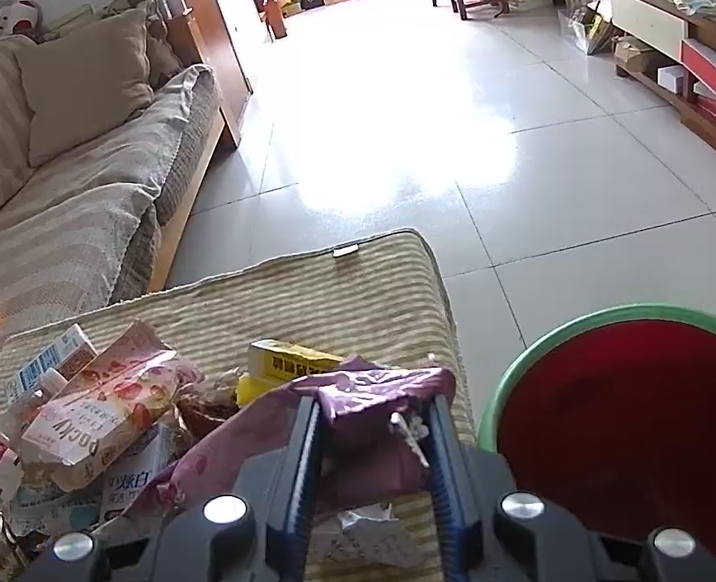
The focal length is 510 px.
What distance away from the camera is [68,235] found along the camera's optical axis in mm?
885

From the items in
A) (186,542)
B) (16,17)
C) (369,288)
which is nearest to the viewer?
(186,542)

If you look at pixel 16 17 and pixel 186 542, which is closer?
pixel 186 542

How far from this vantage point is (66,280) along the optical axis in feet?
2.522

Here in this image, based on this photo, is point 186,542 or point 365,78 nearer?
point 186,542

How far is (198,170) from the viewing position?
1481 millimetres

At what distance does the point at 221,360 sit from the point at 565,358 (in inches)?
11.91

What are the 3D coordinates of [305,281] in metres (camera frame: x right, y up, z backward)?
(-0.051, 0.009, -0.494)

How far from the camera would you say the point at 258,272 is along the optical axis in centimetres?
52.3

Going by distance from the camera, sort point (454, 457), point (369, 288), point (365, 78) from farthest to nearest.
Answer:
point (365, 78), point (369, 288), point (454, 457)

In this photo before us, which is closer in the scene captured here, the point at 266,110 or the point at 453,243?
the point at 453,243

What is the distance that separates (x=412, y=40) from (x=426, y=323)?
256.9 cm

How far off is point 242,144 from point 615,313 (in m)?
1.863

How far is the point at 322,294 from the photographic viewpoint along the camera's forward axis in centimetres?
47.3

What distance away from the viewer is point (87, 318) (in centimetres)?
54.7

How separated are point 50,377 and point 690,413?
599mm

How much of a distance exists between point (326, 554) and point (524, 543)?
22.0 centimetres

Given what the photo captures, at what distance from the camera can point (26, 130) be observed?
136.9 centimetres

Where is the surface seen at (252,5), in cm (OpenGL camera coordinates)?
(-73.5, 195.5, -303.8)

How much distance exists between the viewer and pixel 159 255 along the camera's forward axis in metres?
1.142

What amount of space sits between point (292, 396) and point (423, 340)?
27.6 centimetres

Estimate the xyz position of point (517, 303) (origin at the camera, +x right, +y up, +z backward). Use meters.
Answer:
(0.327, -0.027, -1.008)

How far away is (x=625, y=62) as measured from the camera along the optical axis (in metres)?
1.511
